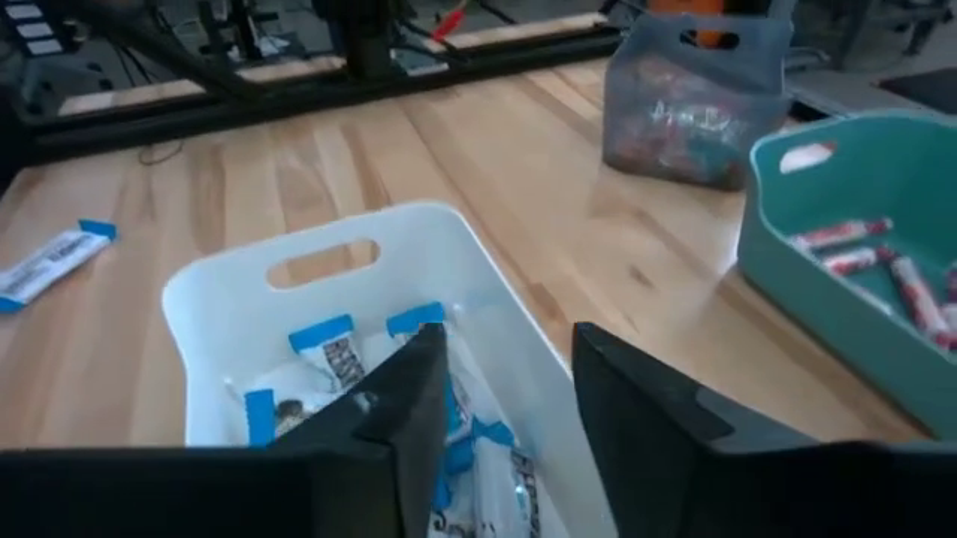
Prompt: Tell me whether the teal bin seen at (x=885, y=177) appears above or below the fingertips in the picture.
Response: above

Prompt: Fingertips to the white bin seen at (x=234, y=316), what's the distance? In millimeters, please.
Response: 181 millimeters

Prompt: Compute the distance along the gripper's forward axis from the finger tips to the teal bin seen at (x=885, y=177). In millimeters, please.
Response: 223 millimeters

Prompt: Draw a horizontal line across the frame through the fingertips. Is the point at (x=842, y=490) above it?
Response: no

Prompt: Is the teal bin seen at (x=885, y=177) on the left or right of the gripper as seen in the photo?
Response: right

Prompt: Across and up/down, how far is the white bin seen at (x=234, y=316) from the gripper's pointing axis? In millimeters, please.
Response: left 129 millimeters, down 51 millimeters

